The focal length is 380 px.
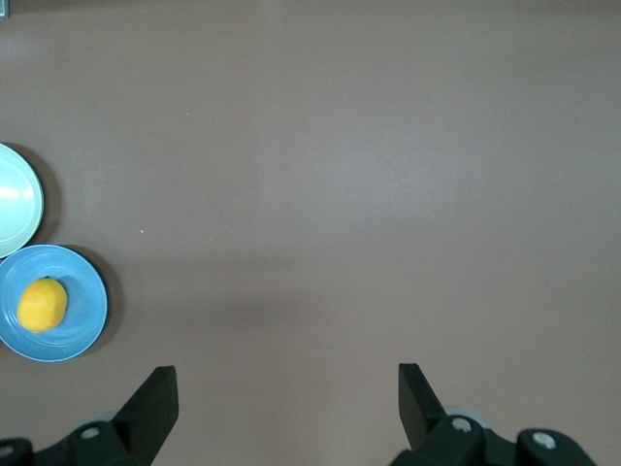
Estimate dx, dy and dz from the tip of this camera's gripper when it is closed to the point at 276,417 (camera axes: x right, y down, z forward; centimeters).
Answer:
(-5.4, 26.4, 49.6)

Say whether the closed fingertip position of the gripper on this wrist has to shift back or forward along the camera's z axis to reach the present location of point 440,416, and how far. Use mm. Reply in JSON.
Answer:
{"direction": "back", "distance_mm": 51}

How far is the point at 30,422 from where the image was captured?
0.663 metres

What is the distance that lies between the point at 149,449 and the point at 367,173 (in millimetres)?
553

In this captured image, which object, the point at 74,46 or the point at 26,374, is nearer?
the point at 74,46

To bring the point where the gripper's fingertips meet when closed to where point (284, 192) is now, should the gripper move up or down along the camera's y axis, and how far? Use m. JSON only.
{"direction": "up", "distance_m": 0.130}

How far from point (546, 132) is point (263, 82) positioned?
18.89 inches

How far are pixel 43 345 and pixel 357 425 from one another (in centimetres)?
56.2

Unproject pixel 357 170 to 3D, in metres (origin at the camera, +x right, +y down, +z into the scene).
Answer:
(0.074, -0.107, 0.628)

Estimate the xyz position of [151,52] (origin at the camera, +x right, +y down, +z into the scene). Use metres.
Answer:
(-0.267, -0.301, 0.616)

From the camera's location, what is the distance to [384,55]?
61.5 cm

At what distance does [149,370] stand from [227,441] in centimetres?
18.7

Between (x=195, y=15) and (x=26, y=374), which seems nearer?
(x=195, y=15)

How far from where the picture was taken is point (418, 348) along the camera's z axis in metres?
0.648

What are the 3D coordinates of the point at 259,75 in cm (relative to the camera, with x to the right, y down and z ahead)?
(-8.8, -26.3, 61.8)

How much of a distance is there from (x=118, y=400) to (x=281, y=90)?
608 mm

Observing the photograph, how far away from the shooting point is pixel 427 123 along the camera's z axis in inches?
24.49

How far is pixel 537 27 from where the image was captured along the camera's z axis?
24.04 inches

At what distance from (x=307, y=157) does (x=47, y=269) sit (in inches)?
18.93

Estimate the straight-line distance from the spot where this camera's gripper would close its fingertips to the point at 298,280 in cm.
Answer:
47.8

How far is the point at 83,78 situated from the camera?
2.033ft

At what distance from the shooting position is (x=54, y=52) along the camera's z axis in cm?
61.7

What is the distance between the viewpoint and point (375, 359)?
2.134 feet

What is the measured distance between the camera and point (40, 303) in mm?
582
